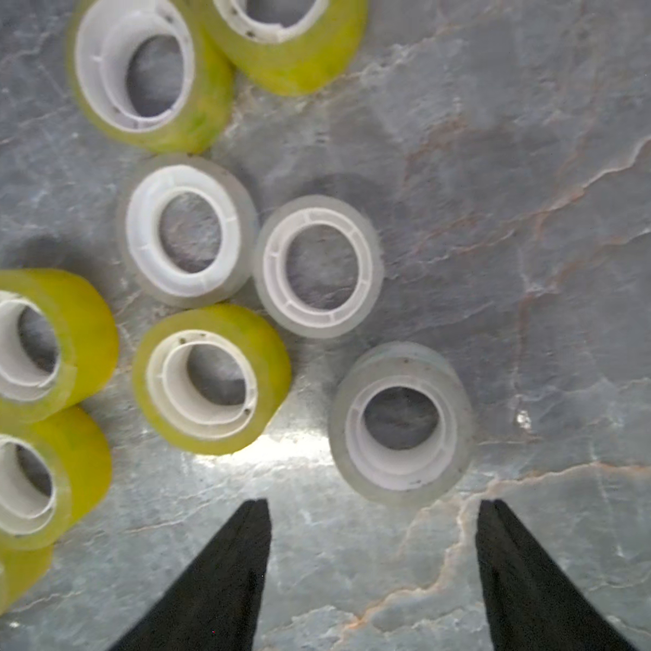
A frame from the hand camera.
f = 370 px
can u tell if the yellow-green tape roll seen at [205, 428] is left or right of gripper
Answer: left
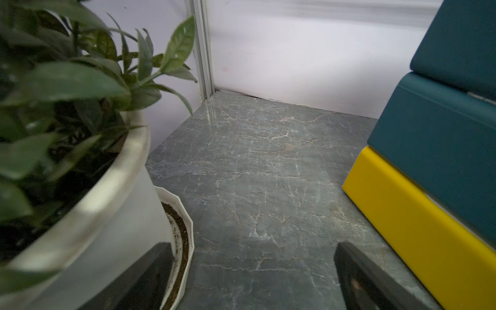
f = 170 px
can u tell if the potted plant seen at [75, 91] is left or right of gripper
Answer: left
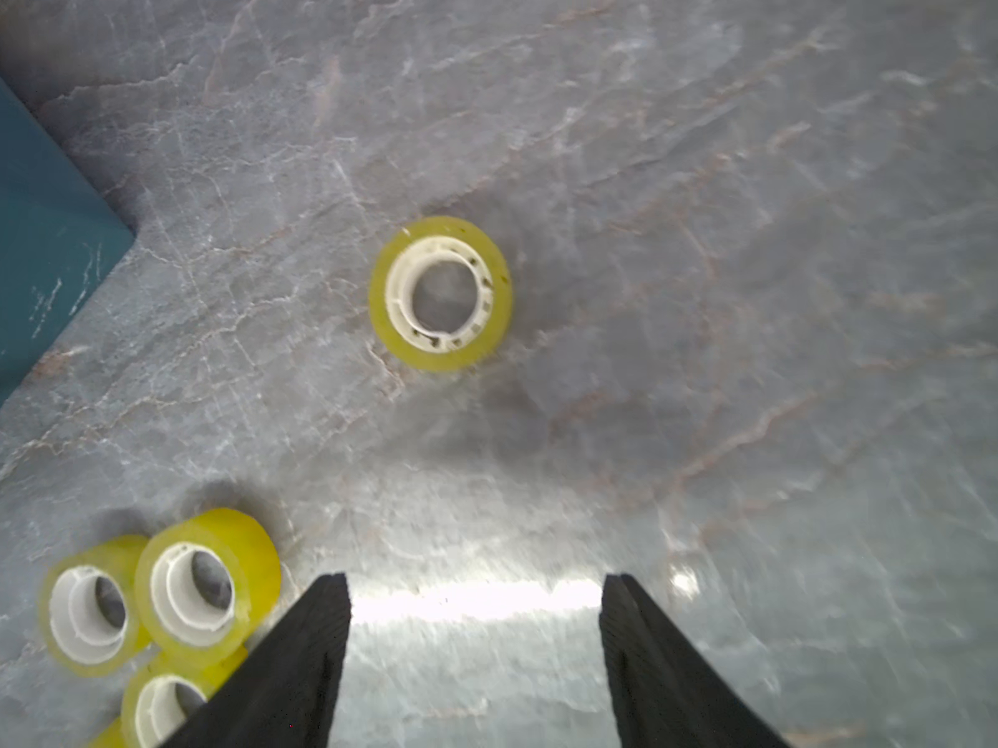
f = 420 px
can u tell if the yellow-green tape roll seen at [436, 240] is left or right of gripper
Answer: left
